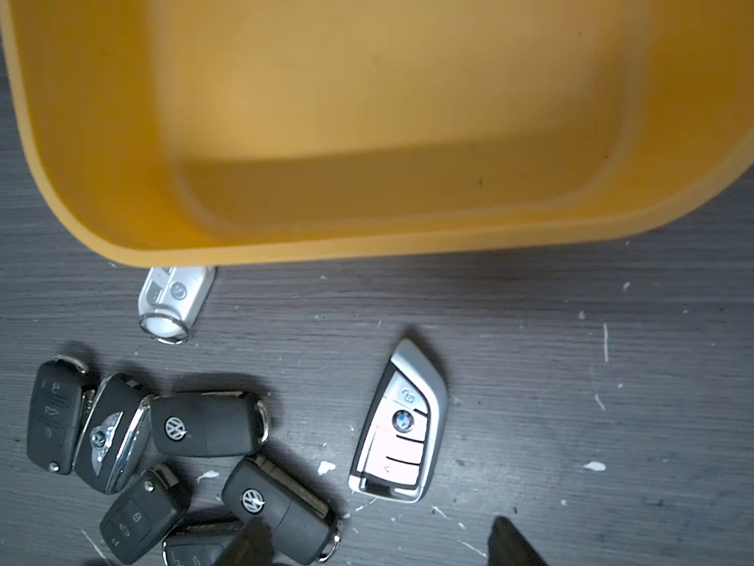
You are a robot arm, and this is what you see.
Quick one: is the black flip key at 65,388 under 0.8 inches wide?
Answer: no
How long is the black flip key at 65,388 please? Reply in plain English.
Answer: Estimated 2.6 inches.
